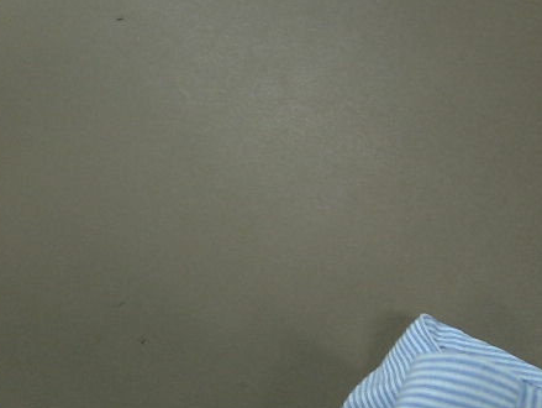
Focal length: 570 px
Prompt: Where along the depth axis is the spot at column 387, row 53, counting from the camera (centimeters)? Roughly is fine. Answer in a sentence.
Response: The camera is separated from the spot at column 387, row 53 by 27 centimeters.

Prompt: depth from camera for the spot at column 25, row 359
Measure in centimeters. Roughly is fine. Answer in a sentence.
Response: Along the camera's viewing axis, the spot at column 25, row 359 is 27 centimeters out.

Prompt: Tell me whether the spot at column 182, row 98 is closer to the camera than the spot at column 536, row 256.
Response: no

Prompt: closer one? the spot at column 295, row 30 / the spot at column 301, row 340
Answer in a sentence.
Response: In the depth comparison of the spot at column 295, row 30 and the spot at column 301, row 340, the closer one is the spot at column 301, row 340.

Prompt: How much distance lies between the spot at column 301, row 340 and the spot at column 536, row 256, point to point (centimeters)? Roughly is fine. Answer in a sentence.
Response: The vector from the spot at column 301, row 340 to the spot at column 536, row 256 has a length of 10 centimeters.

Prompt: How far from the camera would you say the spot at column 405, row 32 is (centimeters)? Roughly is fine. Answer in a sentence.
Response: In this image, the depth of the spot at column 405, row 32 is roughly 27 centimeters.

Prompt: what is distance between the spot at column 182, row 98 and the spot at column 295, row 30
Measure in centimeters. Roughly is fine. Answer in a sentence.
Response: Measured in 3D, the distance from the spot at column 182, row 98 to the spot at column 295, row 30 is 7 centimeters.

